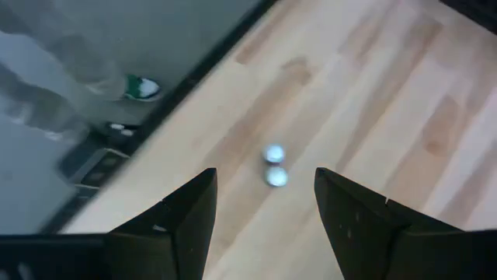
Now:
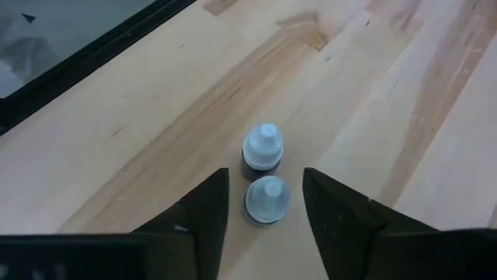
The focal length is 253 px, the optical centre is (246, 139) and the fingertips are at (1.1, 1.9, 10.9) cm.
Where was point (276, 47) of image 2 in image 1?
[279, 85]
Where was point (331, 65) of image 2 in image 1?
[312, 94]
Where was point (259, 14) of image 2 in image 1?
[269, 61]
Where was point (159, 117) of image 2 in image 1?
[216, 133]
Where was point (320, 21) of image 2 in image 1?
[307, 64]
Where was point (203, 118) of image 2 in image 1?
[240, 132]
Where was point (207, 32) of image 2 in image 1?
[239, 78]
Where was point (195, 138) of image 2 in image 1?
[237, 144]
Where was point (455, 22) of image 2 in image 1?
[393, 57]
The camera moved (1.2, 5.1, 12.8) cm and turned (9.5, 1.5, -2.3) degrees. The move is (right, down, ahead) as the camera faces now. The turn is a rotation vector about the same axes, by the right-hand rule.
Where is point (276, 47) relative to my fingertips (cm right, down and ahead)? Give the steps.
Match in image 1: (279, 85)
Lens distortion: small
Without the rotation = (279, 85) rotated by (-9.5, -1.5, 2.3) degrees = (273, 129)
Disparity in y = 129 - 47 = 82 px
Pixels from centre = 129 - 139 = -10 px
Depth = (focal length × move down - pixels from centre × move ahead) / disparity = (253 × 5.1 - (-10) × 12.8) / 82 = (1290.3 - (-128)) / 82 = 1418.3 / 82 = 17.3 cm
Right of the camera = (x - centre x) × depth / focal length = (276 - 246) × 17.3 / 253 = 2.1 cm
Down from the camera = (y - centre y) × depth / focal length = (47 - 139) × 17.3 / 253 = -6.3 cm
Offset = (right, down, depth) - fingertips = (2.1, -6.3, 17.3) - (1.1, 1.9, 10.9) = (1.0, -8.2, 6.4) cm
Between the fingers? no
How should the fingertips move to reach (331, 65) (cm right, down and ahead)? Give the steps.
Match in image 1: (312, 94)
Lens distortion: small
Without the rotation = (312, 94) rotated by (-9.5, -1.5, 2.3) degrees = (305, 139)
Disparity in y = 139 - 65 = 74 px
Pixels from centre = 139 - 139 = 0 px
Depth = (focal length × move down - pixels from centre × move ahead) / disparity = (253 × 5.1 - 0 × 12.8) / 74 = (1290.3 - 0) / 74 = 1290.3 / 74 = 17.4 cm
Right of the camera = (x - centre x) × depth / focal length = (331 - 246) × 17.4 / 253 = 5.8 cm
Down from the camera = (y - centre y) × depth / focal length = (65 - 139) × 17.4 / 253 = -5.1 cm
Offset = (right, down, depth) - fingertips = (5.8, -5.1, 17.4) - (1.1, 1.9, 10.9) = (4.7, -7.0, 6.5) cm
Between the fingers? no
